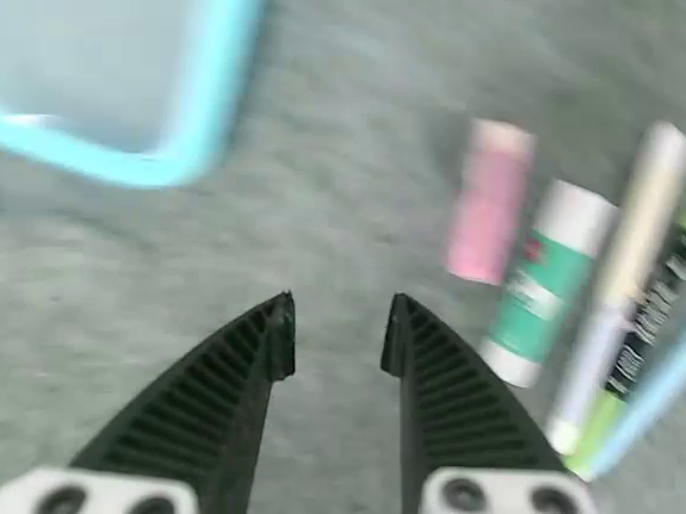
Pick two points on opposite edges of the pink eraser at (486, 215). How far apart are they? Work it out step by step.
Actual size ~ 6.1 cm
Endpoints: (473, 281), (505, 123)
Size in the image = sqrt((505 - 473)**2 + (281 - 123)**2) = 161 px
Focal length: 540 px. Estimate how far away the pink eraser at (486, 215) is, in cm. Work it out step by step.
Distance from the camera = focal length * actual size / size in the image = 540 * 6.1 / 161 = 20.5 cm
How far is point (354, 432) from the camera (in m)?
0.239
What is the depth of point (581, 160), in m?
0.218
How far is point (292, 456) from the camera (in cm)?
24.0
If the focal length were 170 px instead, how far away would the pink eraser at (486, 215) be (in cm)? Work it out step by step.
Distance from the camera = focal length * actual size / size in the image = 170 * 6.1 / 161 = 6.4 cm
